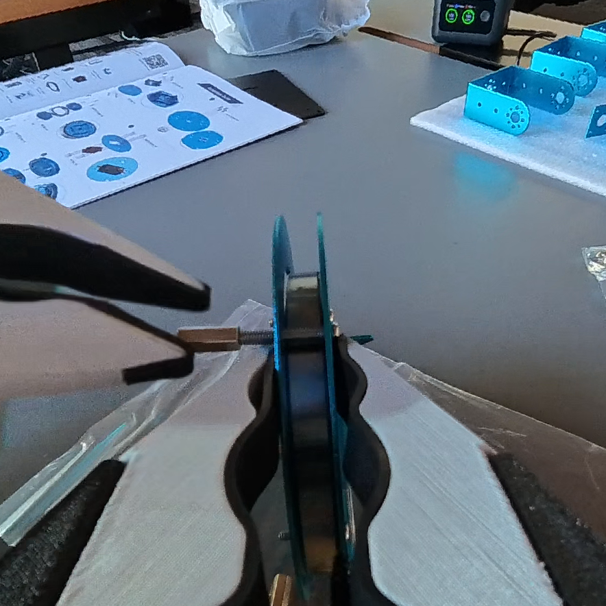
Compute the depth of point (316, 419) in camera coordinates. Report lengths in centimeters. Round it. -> 12
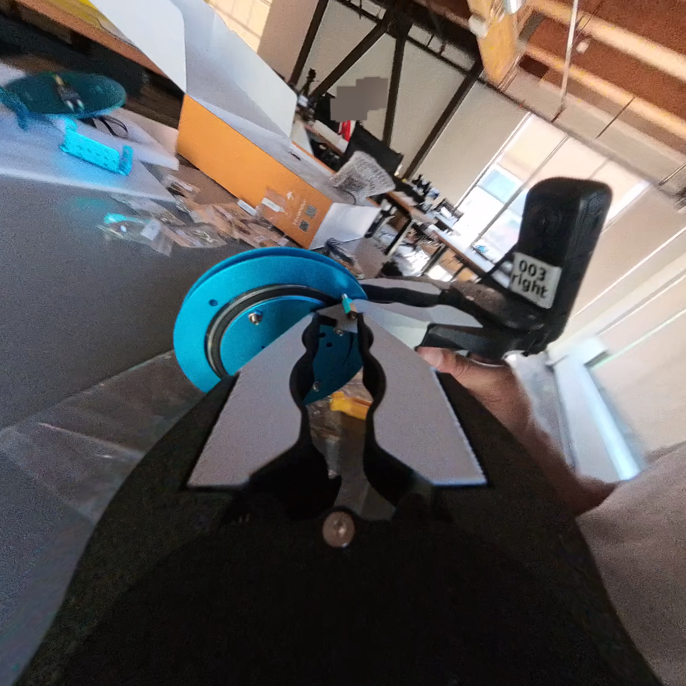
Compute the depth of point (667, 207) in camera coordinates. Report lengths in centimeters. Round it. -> 407
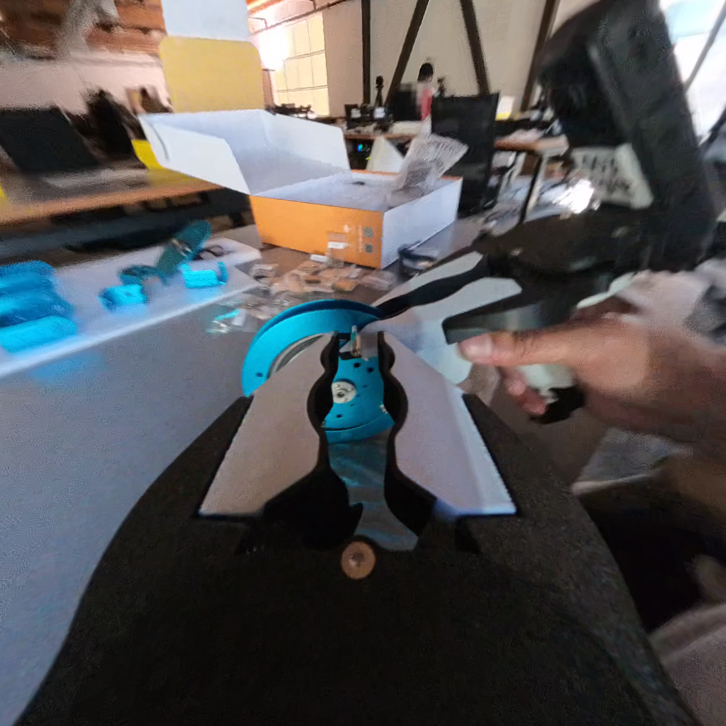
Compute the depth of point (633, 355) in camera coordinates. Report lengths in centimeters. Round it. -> 15
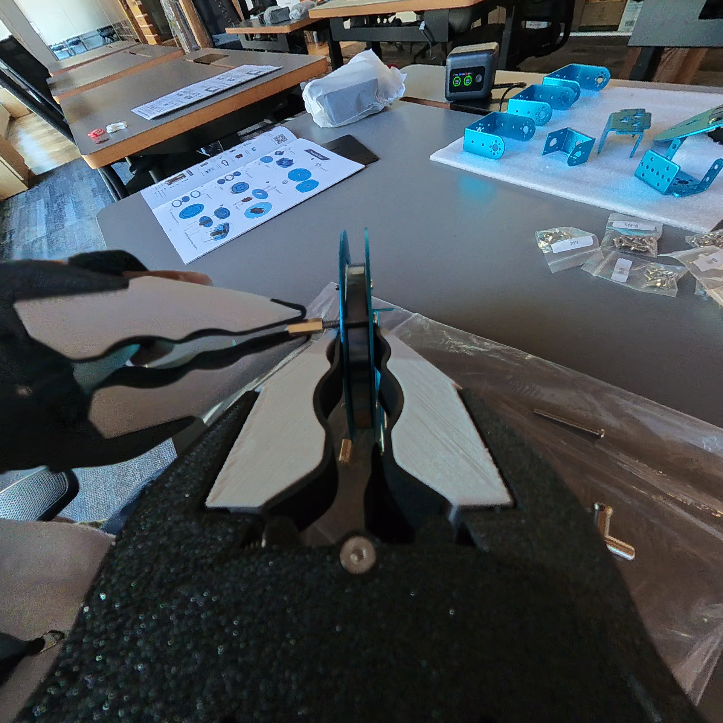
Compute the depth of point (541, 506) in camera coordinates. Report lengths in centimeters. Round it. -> 6
